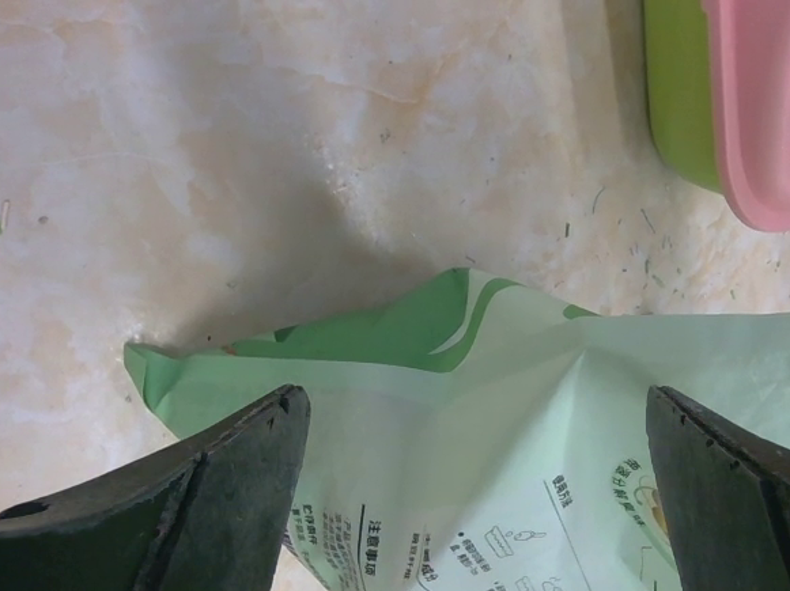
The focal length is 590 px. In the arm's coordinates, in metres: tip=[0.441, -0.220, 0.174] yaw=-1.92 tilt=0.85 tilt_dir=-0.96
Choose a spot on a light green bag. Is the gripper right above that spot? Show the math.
Light green bag: pixel (476, 530)
Spot straight below the gripper: (325, 325)
Offset right in the image ≈ 0.014 m
Offset up in the image ≈ -0.051 m
Image right, in the arm's axes = (cos(yaw), sin(yaw)) = (cos(-1.92), sin(-1.92)) = (-0.342, -0.940)
Image up, in the arm's axes = (-sin(yaw), cos(yaw)) = (0.940, -0.342)
Move = offset right × image right + offset up × image up = 0.014 × (-0.342, -0.940) + (-0.051) × (0.940, -0.342) = (-0.053, 0.004) m
New position = tip + move = (0.441, -0.220) + (-0.053, 0.004) = (0.388, -0.216) m
Length of the move = √((-0.053)² + 0.004²) = 0.053 m
Lined up (within 0.02 m)? 0.053 ≥ 0.02, so no
